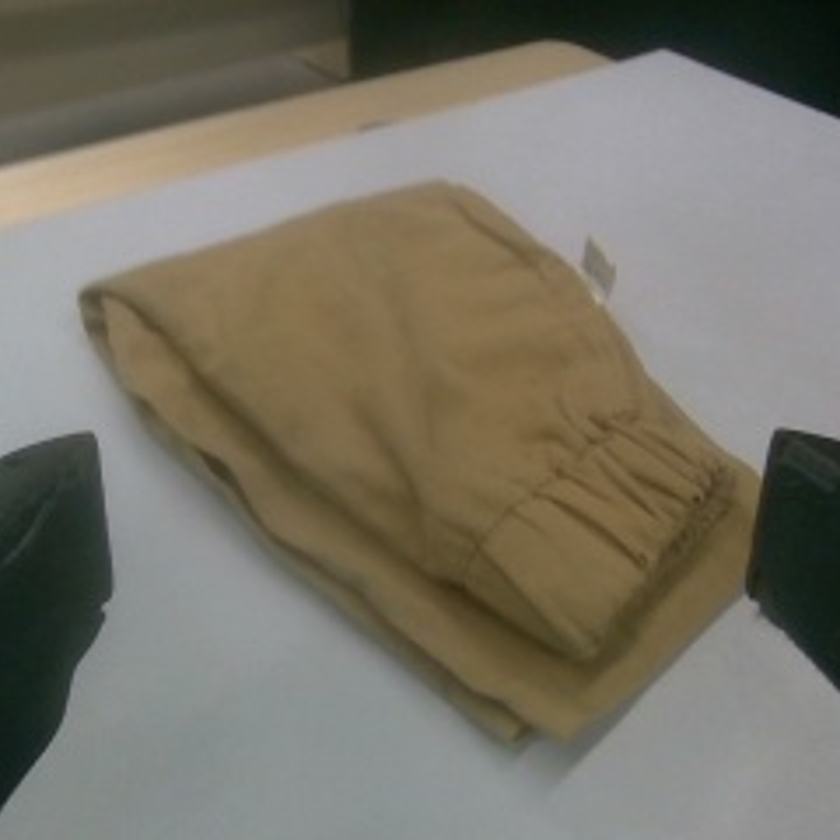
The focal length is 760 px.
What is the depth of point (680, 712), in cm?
20.4
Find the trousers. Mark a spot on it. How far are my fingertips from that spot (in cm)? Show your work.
Where the fingertips would meet: pixel (415, 470), depth ≈ 11.4 cm
Trousers: pixel (414, 421), depth ≈ 23.2 cm
Forward = object depth - fingertip depth = 23.2 - 11.4 = 11.8 cm
Right of the fingertips ≈ 1.0 cm
Down from the fingertips ≈ -0.7 cm
Straight-line distance = sqrt(forward^2 + right^2 + down^2) = sqrt(11.8^2 + 1.0^2 + (-0.7)^2) = 11.9 cm
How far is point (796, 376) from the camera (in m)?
0.307
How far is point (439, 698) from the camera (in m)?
0.203
